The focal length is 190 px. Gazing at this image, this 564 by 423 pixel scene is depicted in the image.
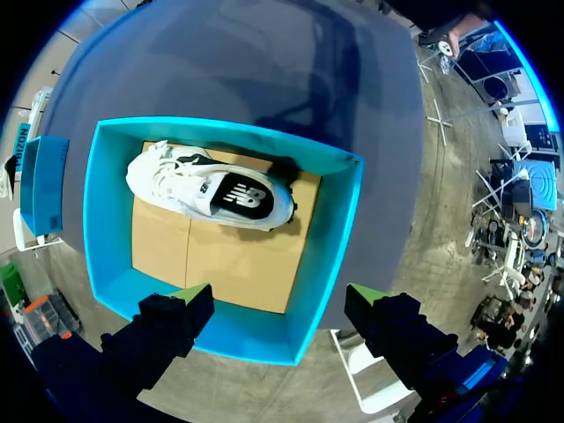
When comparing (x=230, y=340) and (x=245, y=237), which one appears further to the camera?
(x=245, y=237)

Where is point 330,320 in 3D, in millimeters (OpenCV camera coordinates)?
(111, 235, 361)

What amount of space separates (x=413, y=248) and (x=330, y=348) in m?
1.129

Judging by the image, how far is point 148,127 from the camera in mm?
179

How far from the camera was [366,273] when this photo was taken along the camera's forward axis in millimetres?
352

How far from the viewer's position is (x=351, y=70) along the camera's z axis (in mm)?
291

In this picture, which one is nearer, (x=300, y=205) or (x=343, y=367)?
(x=300, y=205)

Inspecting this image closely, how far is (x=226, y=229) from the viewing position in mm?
317

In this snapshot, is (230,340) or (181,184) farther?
(230,340)

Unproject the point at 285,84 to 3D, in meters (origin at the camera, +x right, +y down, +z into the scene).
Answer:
(0.008, -0.250, 0.290)

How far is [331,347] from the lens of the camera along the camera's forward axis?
4.311ft

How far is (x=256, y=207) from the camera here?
26.9cm

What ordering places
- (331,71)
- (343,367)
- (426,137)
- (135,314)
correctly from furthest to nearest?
(343,367)
(426,137)
(331,71)
(135,314)

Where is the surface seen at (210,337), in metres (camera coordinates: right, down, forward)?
(-0.109, 0.188, 0.229)

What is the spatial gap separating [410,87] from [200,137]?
500 mm

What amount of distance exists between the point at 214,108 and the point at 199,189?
7.51 inches

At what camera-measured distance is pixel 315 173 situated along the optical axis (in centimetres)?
30.2

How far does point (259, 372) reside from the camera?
131.8 centimetres

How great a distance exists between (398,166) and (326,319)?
36.7 centimetres

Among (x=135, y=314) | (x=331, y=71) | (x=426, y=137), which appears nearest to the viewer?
(x=135, y=314)

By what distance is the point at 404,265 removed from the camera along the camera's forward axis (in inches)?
49.26

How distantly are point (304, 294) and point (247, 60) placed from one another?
0.448 m

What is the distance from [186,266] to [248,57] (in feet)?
1.446
